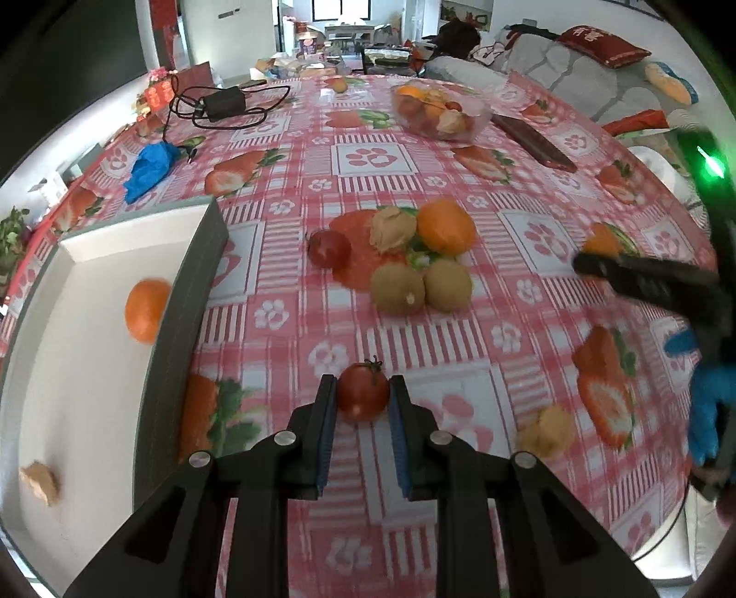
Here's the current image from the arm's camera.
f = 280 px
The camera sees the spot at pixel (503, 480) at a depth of 6.1 cm.
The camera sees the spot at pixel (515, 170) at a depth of 24.6 cm.
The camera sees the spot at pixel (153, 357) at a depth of 9.5 cm.
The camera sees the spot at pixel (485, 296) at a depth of 15.6 cm.
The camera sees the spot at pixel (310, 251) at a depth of 15.4 cm.
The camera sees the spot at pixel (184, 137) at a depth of 31.2 cm.
